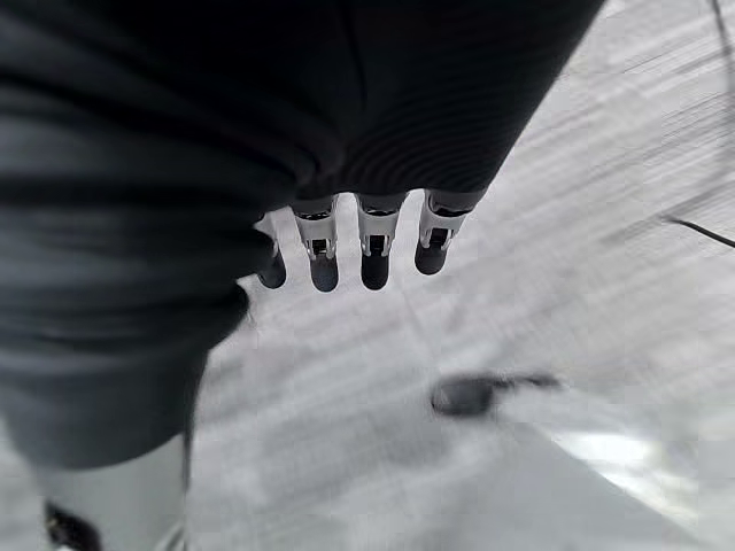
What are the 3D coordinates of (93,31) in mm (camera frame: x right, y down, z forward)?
(-30, -31, 43)

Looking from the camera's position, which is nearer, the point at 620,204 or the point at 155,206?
the point at 155,206

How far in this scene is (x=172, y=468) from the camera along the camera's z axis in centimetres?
7.1

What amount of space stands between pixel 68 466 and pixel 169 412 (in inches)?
0.71

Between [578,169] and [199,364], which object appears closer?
[199,364]

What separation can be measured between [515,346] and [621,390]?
0.168 m

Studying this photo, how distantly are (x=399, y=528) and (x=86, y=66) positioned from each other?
2.120 ft

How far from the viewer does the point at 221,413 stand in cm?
62.3

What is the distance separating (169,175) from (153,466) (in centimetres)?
5.2

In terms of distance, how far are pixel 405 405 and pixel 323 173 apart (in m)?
0.561

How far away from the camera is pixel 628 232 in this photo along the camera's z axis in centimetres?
60.7

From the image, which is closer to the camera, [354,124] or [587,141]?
[354,124]

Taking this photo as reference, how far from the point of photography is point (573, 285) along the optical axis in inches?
23.58

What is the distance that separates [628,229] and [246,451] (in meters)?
0.739

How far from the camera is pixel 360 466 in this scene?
0.580 m

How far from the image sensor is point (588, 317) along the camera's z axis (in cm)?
58.8

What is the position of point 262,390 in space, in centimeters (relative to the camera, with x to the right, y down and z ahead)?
(-14.9, 16.6, 61.8)

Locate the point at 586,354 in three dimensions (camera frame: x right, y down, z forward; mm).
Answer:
(374, 97, 578)

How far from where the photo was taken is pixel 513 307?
1.965ft

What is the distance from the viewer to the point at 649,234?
60.4cm

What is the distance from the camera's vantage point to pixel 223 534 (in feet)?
1.925
